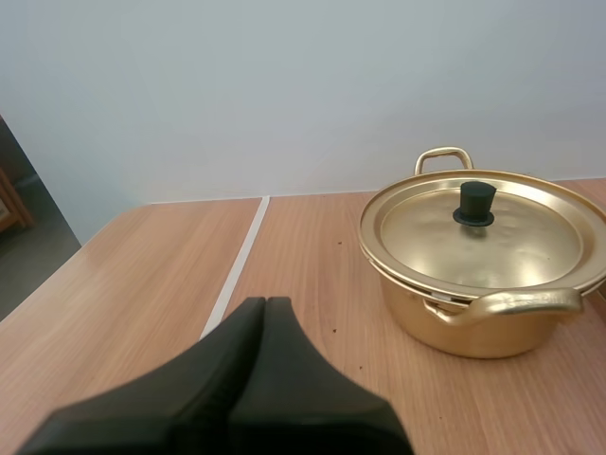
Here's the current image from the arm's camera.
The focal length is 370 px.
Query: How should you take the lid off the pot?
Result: Grip the black knob in the middle of the lid and lift it straight up.
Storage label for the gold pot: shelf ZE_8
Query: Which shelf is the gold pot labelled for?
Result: Shelf ZE_8
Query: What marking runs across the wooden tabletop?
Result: A straight white line
Query: how far away is the point at <544, 404> from the camera in this shot
In centimetres, please. Digits only.
Result: 22.4
Query: Find out if the black knob @ <473, 203> is farther than 10 cm from the camera
Return a boolean.
Result: True
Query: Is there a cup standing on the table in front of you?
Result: No, there isn't.
Query: The point at <532, 438> closer than 50 cm to the lens? Return a boolean.
Result: True
Query: Less than 70 cm between the lens and the point at <404, 15>? Return a boolean.
Result: True
